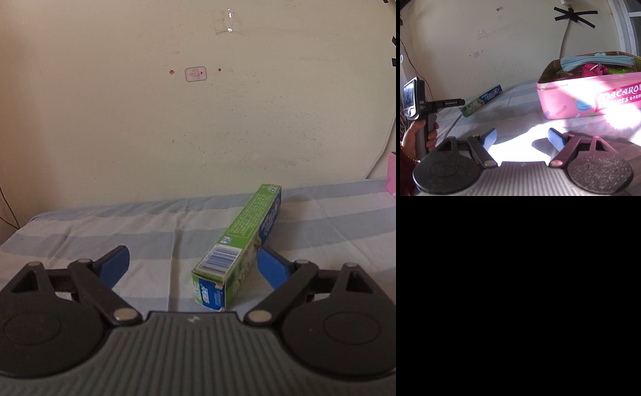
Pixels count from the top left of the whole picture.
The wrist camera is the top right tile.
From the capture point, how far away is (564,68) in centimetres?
29.5

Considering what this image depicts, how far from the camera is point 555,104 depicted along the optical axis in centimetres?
18.4

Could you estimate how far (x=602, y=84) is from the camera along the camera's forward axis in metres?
0.134

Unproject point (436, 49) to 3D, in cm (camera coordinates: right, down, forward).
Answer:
(-55.9, -35.3, 49.8)

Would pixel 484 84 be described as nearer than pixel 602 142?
No

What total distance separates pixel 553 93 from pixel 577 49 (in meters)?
0.382

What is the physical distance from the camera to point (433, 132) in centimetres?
20.9

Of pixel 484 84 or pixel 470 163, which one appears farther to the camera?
pixel 484 84

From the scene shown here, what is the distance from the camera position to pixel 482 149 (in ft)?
0.231

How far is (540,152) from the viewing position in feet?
0.473

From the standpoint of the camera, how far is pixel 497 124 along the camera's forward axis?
9.61 inches

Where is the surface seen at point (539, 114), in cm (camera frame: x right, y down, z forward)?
(3.3, 2.2, 22.6)

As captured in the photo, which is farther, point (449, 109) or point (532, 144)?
point (449, 109)

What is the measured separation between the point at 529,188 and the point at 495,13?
0.587 m

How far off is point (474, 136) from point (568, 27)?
1.694 feet

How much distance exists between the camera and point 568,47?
16.54 inches

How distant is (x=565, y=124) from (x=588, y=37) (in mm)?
445
